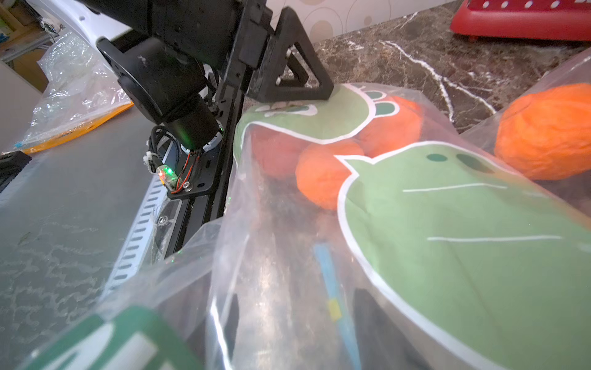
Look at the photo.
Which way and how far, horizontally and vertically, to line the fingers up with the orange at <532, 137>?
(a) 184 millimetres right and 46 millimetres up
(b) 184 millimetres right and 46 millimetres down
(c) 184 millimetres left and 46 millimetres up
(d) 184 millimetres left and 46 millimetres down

(a) 184 millimetres right and 46 millimetres up

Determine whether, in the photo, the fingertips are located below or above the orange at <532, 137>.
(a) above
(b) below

(b) below

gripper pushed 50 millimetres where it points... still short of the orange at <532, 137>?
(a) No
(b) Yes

(b) Yes

